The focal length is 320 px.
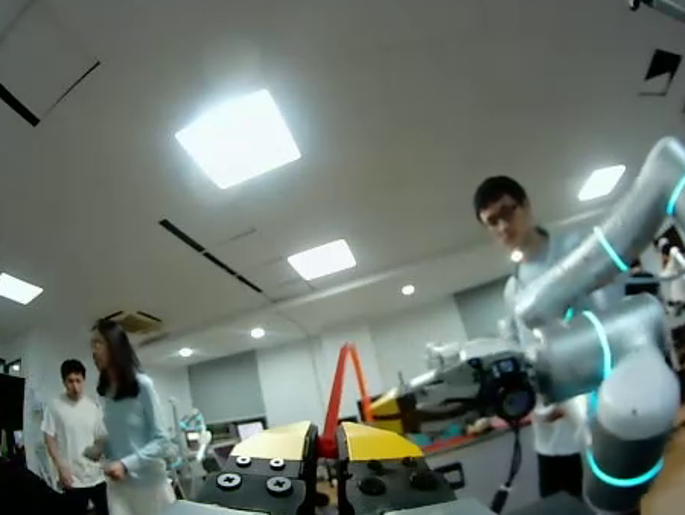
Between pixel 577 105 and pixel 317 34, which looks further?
pixel 577 105

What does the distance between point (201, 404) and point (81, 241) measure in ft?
13.291

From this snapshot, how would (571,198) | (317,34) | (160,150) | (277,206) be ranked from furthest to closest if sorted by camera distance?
(571,198) → (277,206) → (160,150) → (317,34)

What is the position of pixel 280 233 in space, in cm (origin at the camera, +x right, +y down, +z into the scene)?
(-54.2, -21.2, 281.8)

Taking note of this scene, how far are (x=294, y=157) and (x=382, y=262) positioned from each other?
7.079ft

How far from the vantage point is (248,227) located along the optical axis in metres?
2.597

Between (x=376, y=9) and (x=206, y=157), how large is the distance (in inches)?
49.73

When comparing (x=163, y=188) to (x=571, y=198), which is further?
(x=571, y=198)

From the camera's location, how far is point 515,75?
1724mm

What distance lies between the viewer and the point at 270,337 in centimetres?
488.6

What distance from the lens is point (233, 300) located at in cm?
372.7

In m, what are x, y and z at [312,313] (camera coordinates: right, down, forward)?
(-0.418, 0.784, 4.502)

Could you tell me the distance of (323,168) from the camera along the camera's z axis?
87.80 inches

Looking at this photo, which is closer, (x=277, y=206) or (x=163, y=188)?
(x=163, y=188)

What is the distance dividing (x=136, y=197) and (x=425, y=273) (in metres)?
3.542

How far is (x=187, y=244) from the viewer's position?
2535 mm

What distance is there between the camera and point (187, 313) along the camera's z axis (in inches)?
144.72

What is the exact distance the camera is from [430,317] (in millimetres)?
4955

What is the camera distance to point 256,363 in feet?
16.627

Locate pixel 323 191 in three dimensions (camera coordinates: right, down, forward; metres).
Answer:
(-0.144, -0.513, 2.459)

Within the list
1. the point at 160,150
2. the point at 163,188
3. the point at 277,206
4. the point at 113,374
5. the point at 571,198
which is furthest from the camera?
the point at 571,198

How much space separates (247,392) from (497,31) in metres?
5.649

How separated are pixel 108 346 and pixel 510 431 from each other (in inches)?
78.52
